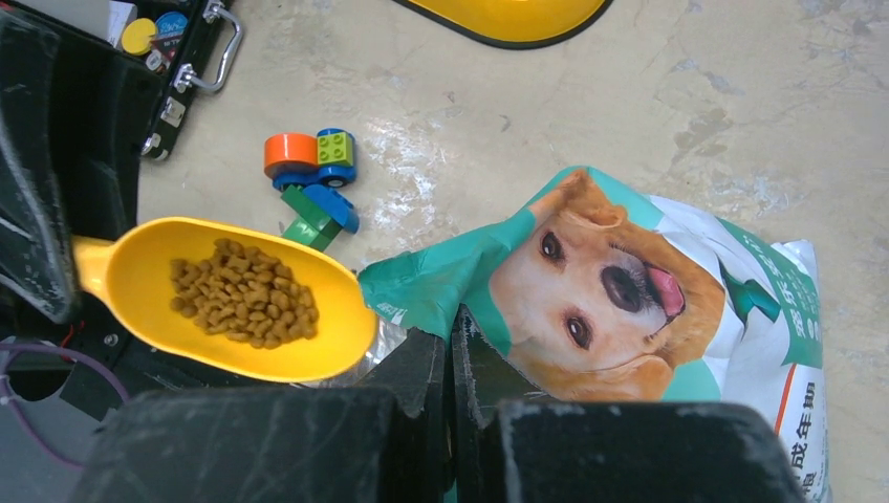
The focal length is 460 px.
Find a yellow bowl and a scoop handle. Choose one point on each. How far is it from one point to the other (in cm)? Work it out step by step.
Yellow bowl: pixel (125, 266), depth ~ 19.3 cm
Scoop handle: pixel (93, 250), depth ~ 19.3 cm
Gap in the image plane ~ 1.5 cm
Depth gap = 19.3 - 19.3 = 0.0 cm
Distance = sqrt(gap in the image plane**2 + depth gap**2) = sqrt(1.5**2 + 0.0**2) = 1.5 cm
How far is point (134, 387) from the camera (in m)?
0.491
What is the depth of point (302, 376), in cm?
18.2
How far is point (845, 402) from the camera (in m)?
0.379
